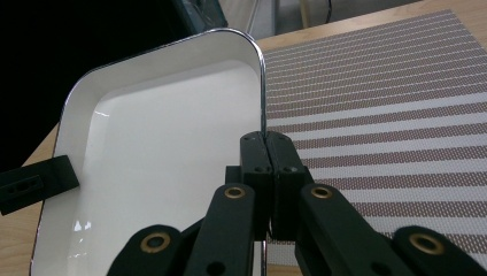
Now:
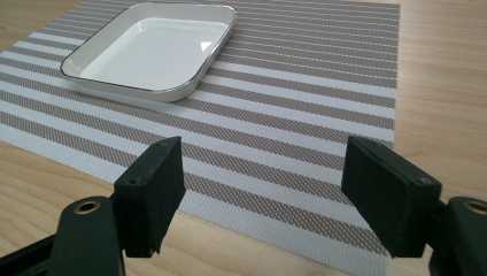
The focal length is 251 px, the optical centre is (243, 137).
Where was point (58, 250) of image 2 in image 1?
on the gripper
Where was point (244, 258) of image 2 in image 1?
out of view
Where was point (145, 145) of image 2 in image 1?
hidden
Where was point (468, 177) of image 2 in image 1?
out of view
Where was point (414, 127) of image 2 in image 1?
out of view
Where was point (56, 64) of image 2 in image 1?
hidden
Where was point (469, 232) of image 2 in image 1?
on the gripper
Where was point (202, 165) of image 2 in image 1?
[386, 220]
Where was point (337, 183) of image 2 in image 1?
out of view
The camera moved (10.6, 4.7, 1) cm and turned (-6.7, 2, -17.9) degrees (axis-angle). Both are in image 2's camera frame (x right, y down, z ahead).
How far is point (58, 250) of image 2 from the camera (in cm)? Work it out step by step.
Same point in image 1: it moves with the camera, so can't triangulate
Estimated depth ≈ 5.1 cm
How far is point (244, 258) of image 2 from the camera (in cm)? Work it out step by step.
Same point in image 1: out of view, so can't triangulate
Estimated depth ≈ 13.9 cm
